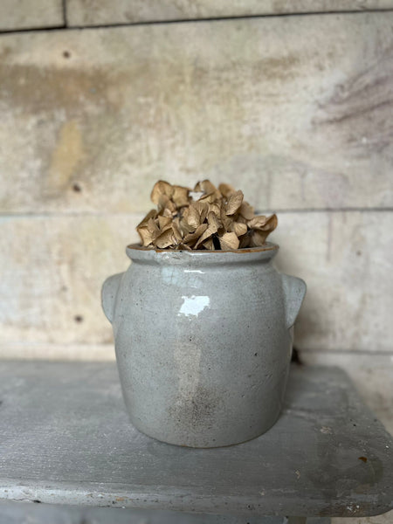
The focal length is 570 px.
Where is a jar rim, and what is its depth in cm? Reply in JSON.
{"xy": [201, 254], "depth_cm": 53.6}
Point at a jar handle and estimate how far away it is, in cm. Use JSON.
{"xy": [293, 297], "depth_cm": 58.0}
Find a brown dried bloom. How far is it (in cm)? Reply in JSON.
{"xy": [203, 218], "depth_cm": 56.4}
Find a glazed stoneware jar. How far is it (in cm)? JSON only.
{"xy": [203, 342], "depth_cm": 53.2}
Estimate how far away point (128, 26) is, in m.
0.740
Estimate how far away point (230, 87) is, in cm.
73.6
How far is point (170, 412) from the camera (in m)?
0.553
